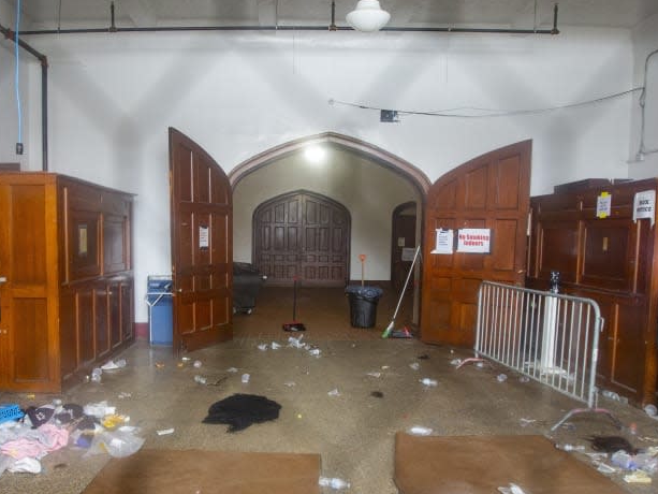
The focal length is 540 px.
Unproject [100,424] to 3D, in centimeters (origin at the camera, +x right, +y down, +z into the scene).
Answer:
(-165, 129, 375)

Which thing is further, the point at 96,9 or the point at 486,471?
the point at 96,9

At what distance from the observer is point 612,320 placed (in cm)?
504

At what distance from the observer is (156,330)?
22.2ft

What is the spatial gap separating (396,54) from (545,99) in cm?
204

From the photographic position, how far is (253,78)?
7.31 m

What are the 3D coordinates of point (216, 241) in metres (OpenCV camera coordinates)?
(-1.44, -0.05, 6.89)

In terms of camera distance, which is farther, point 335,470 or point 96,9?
point 96,9

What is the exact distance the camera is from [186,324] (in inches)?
243

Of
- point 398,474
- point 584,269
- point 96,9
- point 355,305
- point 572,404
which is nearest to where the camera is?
point 398,474

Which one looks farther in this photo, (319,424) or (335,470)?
(319,424)

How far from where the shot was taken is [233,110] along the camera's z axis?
24.0ft

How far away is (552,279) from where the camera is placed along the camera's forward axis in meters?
6.06

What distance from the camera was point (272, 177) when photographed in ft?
45.4

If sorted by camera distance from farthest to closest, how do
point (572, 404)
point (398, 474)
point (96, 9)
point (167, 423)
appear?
1. point (96, 9)
2. point (572, 404)
3. point (167, 423)
4. point (398, 474)

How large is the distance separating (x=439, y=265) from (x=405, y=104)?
2179 millimetres

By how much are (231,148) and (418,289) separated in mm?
3312

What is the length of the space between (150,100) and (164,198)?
4.15ft

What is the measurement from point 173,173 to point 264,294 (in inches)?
271

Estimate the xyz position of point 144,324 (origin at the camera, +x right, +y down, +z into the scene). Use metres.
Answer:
(-2.46, 1.05, 7.05)

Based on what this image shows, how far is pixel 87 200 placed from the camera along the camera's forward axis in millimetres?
5268

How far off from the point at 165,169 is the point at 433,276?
3730 mm

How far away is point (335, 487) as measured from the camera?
9.62 ft
